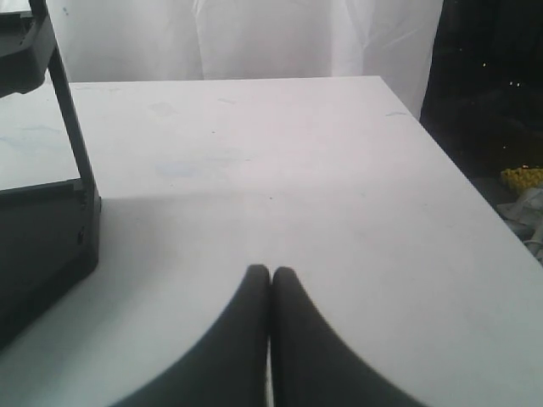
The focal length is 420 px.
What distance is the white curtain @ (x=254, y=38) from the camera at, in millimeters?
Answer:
Its depth is about 752 millimeters.
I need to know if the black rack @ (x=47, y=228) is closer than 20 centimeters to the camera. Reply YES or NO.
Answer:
NO
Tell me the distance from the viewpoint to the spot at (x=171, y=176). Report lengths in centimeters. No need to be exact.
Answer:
I'd estimate 47 centimeters.
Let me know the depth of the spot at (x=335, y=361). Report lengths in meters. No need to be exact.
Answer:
0.07 meters from the camera.
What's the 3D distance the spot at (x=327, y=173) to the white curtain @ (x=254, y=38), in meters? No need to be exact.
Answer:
Close to 0.39 meters.
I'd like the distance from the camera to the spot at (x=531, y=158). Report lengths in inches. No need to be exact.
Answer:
I'd say 56 inches.
